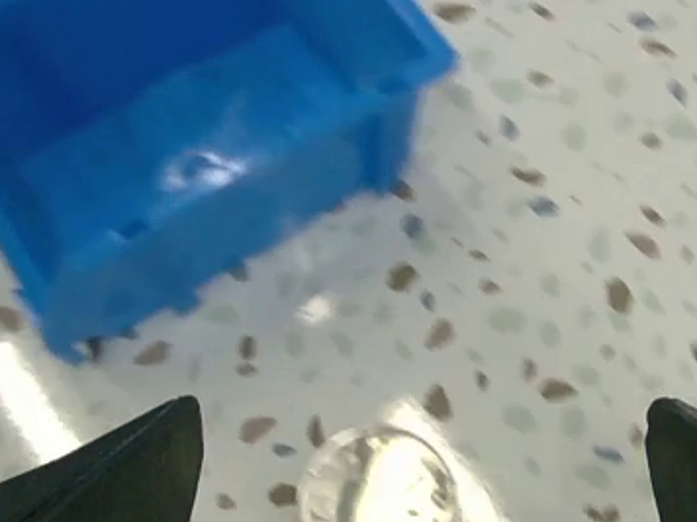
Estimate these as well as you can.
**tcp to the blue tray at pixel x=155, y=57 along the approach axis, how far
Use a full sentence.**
Depth-wise, along the approach, the blue tray lies in front of the fingers by 12.9 inches.

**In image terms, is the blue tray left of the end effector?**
yes

